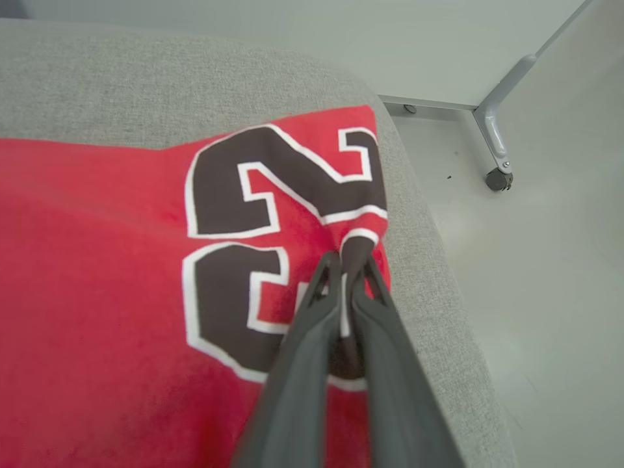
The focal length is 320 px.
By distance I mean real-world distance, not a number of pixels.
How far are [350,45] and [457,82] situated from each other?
0.29 m

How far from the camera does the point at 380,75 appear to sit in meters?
0.66

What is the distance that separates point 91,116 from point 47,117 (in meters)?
0.02

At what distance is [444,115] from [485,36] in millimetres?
264

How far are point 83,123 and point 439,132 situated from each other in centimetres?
81.9

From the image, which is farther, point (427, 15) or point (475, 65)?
point (475, 65)

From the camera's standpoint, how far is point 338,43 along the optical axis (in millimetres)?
573

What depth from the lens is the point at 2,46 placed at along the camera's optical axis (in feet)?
0.56

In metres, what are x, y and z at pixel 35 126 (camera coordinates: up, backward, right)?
(0.052, -0.157, -0.133)

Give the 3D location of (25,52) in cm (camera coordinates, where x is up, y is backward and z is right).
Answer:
(9.8, -17.2, -15.4)

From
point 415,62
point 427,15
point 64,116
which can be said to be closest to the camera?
point 64,116

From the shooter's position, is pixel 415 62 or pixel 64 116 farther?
pixel 415 62

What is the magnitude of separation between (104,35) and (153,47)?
0.03 meters

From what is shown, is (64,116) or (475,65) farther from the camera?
(475,65)

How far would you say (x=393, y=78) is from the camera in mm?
670

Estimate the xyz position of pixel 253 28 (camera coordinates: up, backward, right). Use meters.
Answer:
(0.337, -0.524, -0.095)

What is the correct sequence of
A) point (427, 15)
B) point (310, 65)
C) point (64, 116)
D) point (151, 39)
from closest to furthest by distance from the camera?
point (64, 116), point (151, 39), point (310, 65), point (427, 15)

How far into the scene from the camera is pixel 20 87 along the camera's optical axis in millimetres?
163

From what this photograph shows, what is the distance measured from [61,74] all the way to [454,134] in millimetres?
851

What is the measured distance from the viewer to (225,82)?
0.21 m

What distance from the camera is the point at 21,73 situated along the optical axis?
0.17 meters

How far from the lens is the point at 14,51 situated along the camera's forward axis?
0.560ft

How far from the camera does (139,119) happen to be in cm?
17.7
